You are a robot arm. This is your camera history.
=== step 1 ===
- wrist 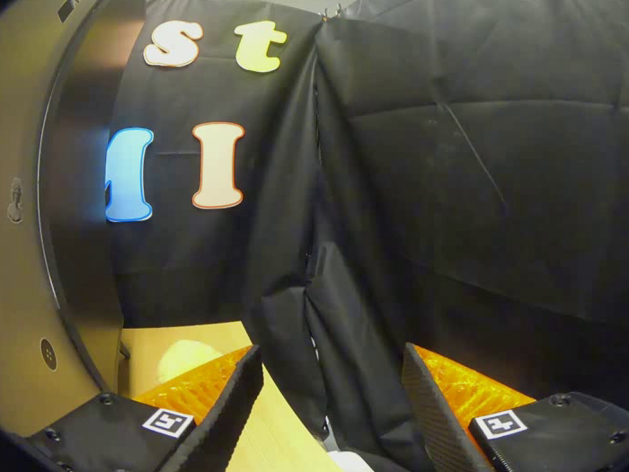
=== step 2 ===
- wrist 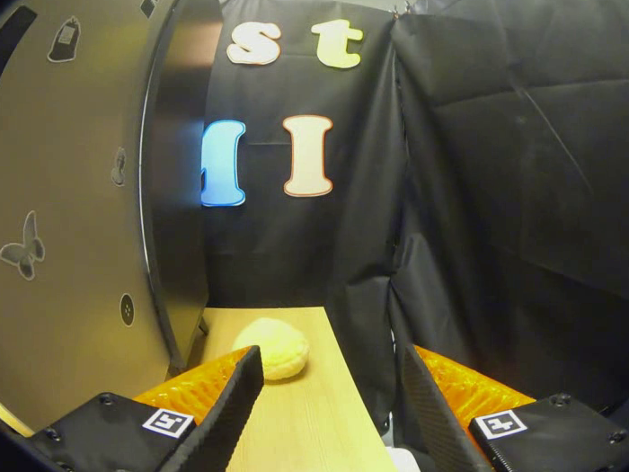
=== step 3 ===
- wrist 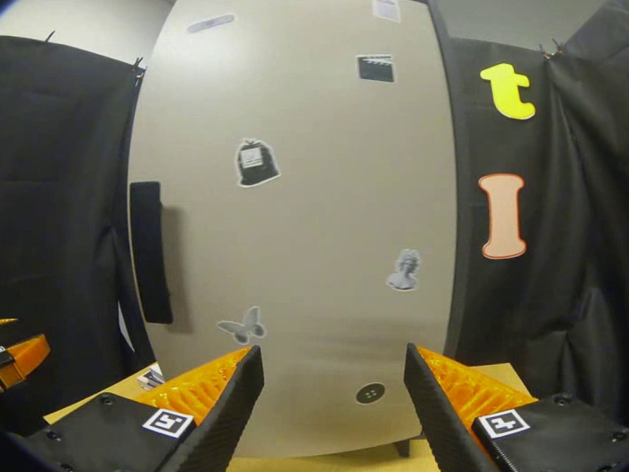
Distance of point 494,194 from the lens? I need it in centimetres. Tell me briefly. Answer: Along the camera's viewing axis, point 494,194 is 75.6 centimeters out.
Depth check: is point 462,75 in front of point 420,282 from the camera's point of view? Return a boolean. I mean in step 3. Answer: false
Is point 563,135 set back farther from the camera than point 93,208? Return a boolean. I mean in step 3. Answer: false
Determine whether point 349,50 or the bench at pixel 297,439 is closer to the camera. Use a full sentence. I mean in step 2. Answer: Between point 349,50 and the bench at pixel 297,439, the lens is nearest to the bench at pixel 297,439.
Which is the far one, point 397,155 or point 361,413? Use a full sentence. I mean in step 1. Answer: Between point 361,413 and point 397,155, the one that lies farther from the camera is point 361,413.
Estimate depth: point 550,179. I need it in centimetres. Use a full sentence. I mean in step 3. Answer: Relative to the camera, point 550,179 sits at a depth of 70.1 centimeters.
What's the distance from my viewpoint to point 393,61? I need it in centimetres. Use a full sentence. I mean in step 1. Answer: By my estimate, point 393,61 is 54.7 centimeters from the camera.
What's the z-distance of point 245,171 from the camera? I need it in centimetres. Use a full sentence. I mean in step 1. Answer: From where the picture was taken, point 245,171 is about 88.5 centimeters away.
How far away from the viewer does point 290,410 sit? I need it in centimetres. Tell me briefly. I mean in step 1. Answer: The camera's distance to point 290,410 comes out to 49.5 centimeters.
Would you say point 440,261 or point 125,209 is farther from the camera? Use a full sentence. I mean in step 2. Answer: Of the pair point 440,261 and point 125,209, the one farther out is point 440,261.
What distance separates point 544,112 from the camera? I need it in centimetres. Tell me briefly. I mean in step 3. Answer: Measured from the camera, point 544,112 is 68.0 centimeters away.
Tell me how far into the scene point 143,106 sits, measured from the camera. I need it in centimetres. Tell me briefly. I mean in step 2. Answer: Point 143,106 appears at a camera distance of 29.4 centimeters.
